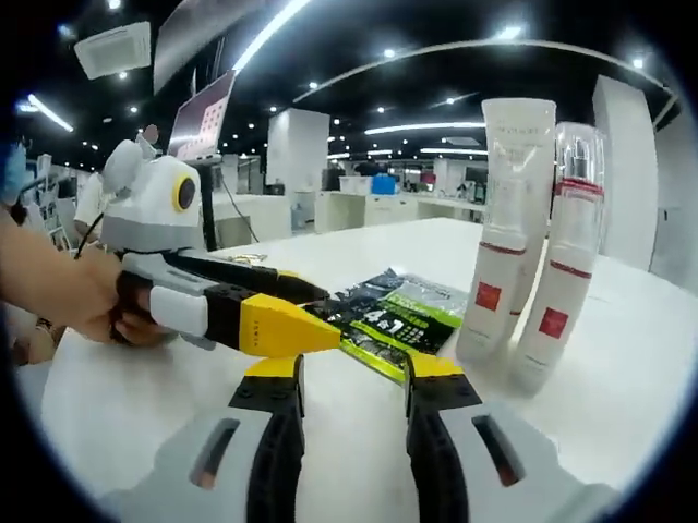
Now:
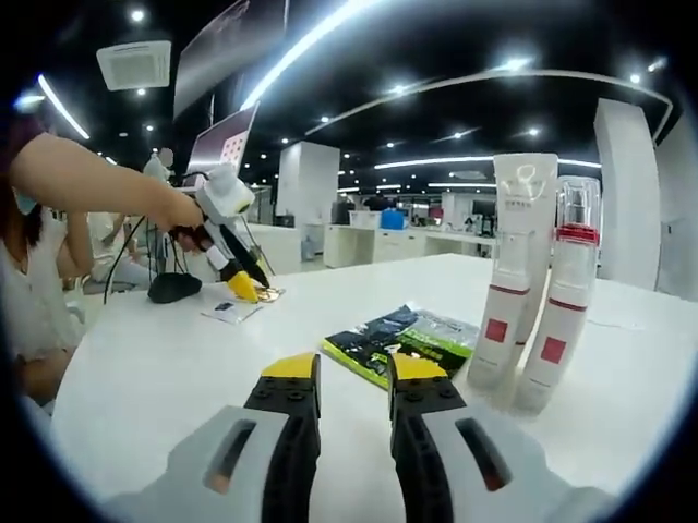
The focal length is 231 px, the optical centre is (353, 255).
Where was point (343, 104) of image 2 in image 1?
[331, 69]
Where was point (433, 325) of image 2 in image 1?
[420, 290]
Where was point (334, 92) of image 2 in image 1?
[321, 57]
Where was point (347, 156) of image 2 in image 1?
[337, 122]
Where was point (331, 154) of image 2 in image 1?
[320, 120]
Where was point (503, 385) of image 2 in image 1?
[495, 360]
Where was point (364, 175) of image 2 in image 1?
[355, 141]
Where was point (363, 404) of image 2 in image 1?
[336, 379]
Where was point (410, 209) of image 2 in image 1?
[402, 175]
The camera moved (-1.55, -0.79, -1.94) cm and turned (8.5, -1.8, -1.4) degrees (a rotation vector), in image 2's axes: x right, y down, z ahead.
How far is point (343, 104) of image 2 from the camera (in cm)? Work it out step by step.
Match in image 1: (331, 69)
Lens distortion: too large to triangulate
Depth ~ 314.1 cm
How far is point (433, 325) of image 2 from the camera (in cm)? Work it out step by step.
Match in image 1: (420, 290)
Lens distortion: small
With the camera's turn undone = (420, 290) rotated by (-8.5, 1.8, 1.4) degrees = (429, 328)
Parallax in x = 429 - 433 = -4 px, too small to triangulate
Depth ~ 25.0 cm
